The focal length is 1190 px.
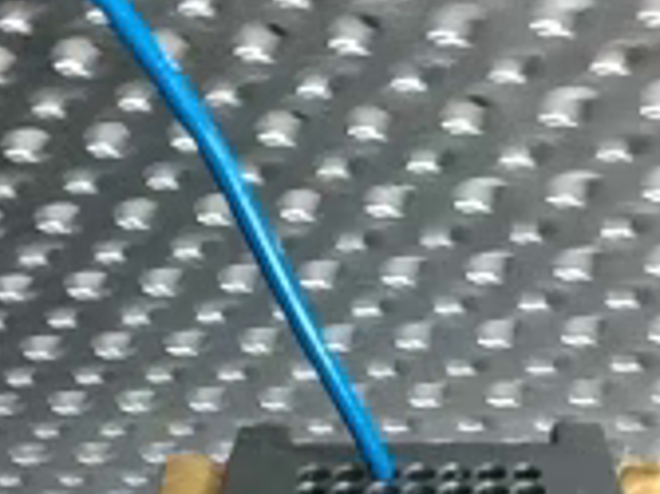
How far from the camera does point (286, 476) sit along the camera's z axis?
0.123 meters

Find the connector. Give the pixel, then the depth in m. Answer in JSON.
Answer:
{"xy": [416, 480], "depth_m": 0.121}

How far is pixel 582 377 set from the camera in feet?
0.918

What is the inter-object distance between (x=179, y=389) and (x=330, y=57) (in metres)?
0.109

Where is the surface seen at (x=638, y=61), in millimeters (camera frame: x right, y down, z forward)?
(59, -36, 228)

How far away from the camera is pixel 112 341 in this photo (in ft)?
1.009

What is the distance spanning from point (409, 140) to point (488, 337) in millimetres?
57

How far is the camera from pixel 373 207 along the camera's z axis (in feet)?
0.863

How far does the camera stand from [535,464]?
121 millimetres

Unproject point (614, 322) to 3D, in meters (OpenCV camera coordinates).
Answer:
(0.065, 0.017, 0.268)

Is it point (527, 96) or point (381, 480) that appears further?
point (527, 96)

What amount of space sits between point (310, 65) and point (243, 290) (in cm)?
6.4

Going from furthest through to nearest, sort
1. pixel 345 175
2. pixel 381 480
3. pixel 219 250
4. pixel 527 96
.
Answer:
pixel 219 250, pixel 345 175, pixel 527 96, pixel 381 480

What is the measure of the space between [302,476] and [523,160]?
137mm

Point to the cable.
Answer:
(211, 144)

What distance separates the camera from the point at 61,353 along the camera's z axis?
1.024ft

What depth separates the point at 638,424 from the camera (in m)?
0.288

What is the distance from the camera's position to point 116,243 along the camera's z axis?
288 mm

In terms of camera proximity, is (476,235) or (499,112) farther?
(476,235)
